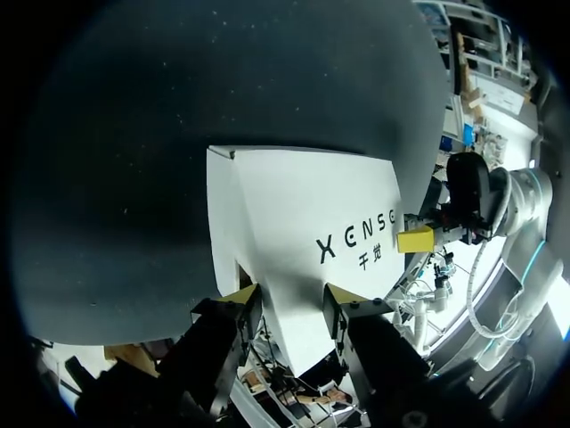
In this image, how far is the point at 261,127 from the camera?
13.1 centimetres

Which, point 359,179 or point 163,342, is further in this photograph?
point 163,342

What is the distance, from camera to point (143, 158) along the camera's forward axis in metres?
0.089

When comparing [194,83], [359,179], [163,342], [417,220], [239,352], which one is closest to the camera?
[239,352]

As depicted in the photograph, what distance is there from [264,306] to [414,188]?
0.482 metres

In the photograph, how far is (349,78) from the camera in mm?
152

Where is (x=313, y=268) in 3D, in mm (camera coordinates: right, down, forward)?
(13, 30, 112)

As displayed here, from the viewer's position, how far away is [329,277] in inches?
4.73

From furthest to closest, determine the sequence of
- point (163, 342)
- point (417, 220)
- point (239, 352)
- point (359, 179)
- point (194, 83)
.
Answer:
point (163, 342) > point (417, 220) > point (359, 179) > point (194, 83) > point (239, 352)

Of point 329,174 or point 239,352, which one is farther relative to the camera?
point 329,174

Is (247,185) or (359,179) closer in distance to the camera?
(247,185)

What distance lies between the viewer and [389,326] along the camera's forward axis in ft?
0.206

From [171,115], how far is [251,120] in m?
0.060

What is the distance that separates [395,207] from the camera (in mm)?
200

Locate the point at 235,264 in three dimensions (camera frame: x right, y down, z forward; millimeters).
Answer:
(-39, 30, 122)

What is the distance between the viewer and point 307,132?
0.158 meters

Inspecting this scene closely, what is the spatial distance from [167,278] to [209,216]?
0.073 m

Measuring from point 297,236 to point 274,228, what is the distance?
0.60 inches

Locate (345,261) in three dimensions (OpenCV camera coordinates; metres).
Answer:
(0.038, 0.030, 0.131)

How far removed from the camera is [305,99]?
140 millimetres

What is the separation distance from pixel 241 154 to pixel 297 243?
5.7 centimetres

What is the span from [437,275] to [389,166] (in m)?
1.352

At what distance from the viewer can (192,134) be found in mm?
104
